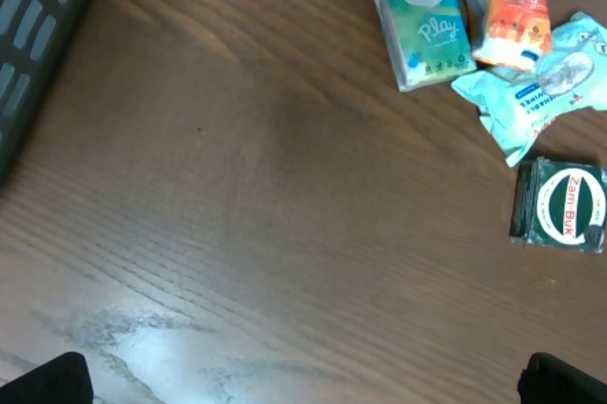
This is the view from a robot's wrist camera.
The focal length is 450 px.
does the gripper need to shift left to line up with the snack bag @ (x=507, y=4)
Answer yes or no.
No
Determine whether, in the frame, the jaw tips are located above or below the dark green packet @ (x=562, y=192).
The jaw tips appear below the dark green packet @ (x=562, y=192) in the frame.
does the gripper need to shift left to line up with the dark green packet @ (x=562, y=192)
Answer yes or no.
No
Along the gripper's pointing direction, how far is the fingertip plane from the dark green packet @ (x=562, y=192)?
Roughly 229 mm ahead of the tips.
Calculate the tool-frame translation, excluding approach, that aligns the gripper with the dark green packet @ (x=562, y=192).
Shift 190 mm to the right and 50 mm down.
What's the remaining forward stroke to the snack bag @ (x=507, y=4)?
251 mm in the pointing direction.
